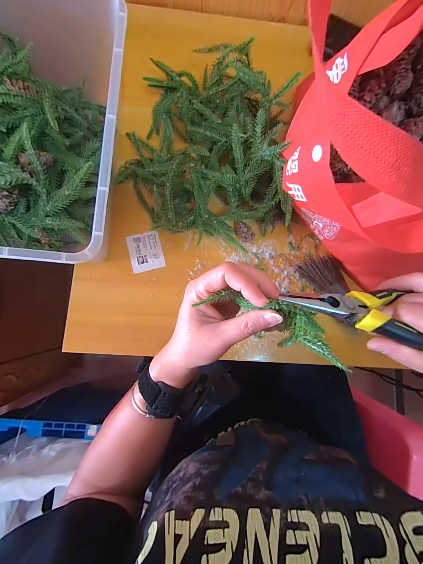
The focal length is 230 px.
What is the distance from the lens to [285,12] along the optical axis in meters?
0.405

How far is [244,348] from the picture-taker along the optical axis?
1.098 ft

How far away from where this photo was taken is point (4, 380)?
476 mm

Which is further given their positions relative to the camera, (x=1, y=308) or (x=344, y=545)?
(x=1, y=308)

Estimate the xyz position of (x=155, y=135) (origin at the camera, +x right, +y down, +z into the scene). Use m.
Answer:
(-0.091, -0.239, 0.367)

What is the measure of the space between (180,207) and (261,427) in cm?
31.8

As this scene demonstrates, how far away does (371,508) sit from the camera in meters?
0.165

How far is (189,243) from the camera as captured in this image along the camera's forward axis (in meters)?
0.349

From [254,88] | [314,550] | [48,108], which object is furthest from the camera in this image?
[254,88]

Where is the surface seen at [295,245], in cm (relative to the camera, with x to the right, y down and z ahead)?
(13.4, -5.8, 36.0)

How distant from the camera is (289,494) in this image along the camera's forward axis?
175 millimetres

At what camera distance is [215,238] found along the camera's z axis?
0.353 meters

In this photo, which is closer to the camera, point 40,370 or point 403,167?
point 403,167

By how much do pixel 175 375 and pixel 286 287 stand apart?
0.714ft

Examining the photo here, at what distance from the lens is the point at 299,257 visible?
35.5 cm

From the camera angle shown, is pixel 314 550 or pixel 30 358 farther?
pixel 30 358

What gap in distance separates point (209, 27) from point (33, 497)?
3.034 ft

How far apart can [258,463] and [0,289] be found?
1.816 feet

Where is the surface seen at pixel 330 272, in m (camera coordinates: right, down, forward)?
(0.177, -0.014, 0.337)

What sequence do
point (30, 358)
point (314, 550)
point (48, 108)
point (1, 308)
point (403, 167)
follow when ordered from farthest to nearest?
point (30, 358), point (1, 308), point (48, 108), point (314, 550), point (403, 167)

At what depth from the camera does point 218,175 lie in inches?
12.04

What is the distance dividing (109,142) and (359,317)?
275 millimetres

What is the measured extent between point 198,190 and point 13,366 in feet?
1.816
